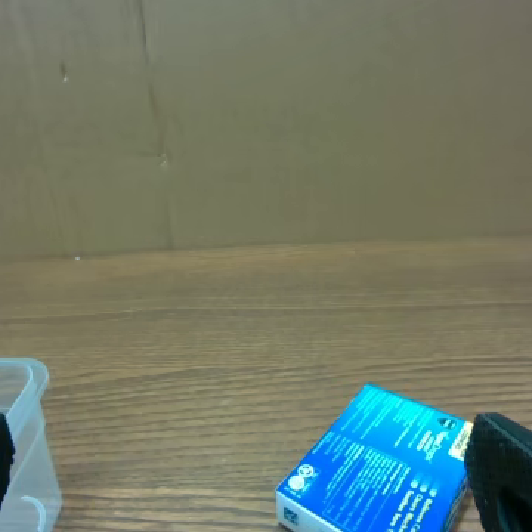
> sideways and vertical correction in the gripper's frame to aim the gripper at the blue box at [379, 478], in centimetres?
8.1 to the right and 14.7 down
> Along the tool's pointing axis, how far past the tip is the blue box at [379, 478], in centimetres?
12.0
